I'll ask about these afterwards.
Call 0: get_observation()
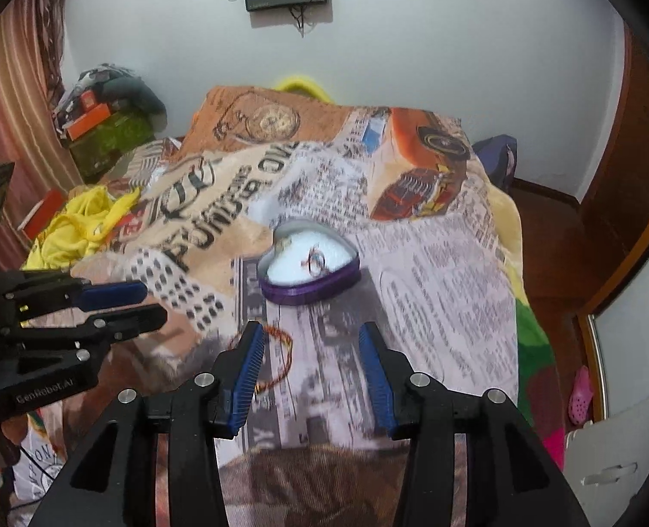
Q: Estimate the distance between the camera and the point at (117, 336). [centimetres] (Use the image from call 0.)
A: 11.0 cm
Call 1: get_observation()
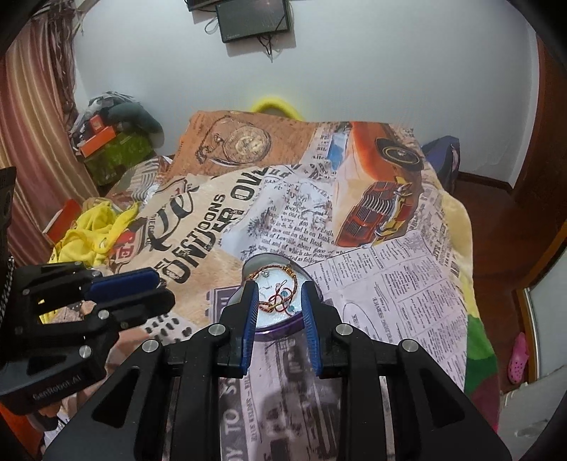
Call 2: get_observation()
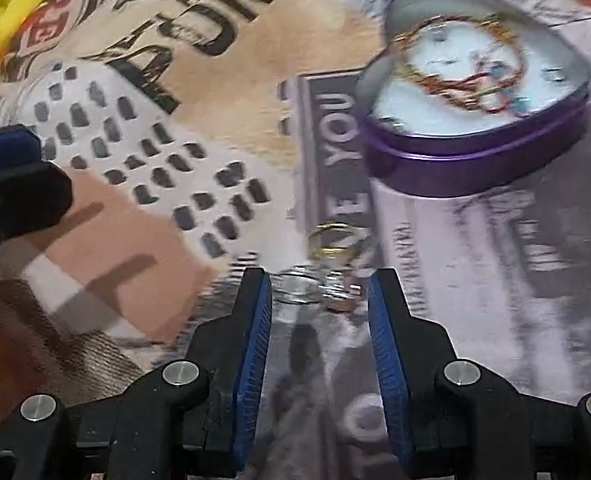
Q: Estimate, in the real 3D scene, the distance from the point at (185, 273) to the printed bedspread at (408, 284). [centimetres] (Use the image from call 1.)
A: 27.5 cm
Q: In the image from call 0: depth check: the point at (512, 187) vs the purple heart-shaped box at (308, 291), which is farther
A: The point at (512, 187)
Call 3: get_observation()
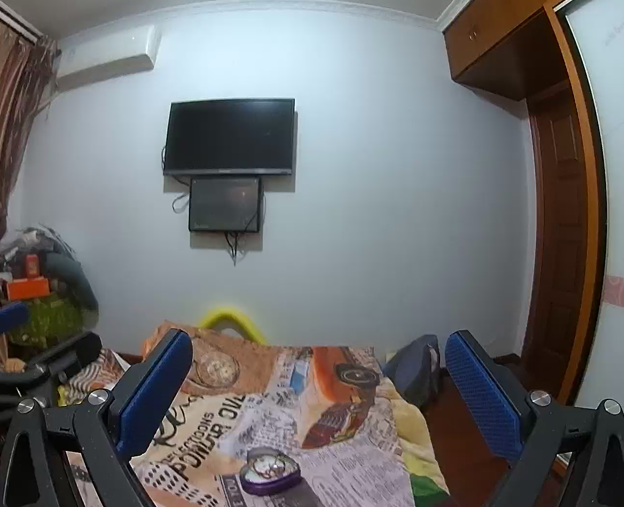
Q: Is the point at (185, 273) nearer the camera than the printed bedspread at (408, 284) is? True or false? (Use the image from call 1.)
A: False
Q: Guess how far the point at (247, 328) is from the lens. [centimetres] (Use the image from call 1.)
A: 8.2 cm
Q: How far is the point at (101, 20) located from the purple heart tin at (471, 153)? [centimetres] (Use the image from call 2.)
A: 22.7 cm
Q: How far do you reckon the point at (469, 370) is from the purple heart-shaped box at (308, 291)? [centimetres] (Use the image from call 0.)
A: 16.3 cm
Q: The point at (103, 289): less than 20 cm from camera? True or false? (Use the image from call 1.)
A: True
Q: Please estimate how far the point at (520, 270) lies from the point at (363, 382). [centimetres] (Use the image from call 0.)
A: 40.2 cm
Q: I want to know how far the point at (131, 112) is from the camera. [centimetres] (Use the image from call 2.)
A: 19.0 cm
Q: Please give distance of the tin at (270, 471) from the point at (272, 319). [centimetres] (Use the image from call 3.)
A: 126.0 cm
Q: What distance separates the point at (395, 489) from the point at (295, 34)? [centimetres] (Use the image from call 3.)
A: 212.5 cm
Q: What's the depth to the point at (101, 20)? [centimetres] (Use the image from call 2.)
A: 24.6 cm
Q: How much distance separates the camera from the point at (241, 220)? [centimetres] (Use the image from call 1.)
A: 31.7 cm
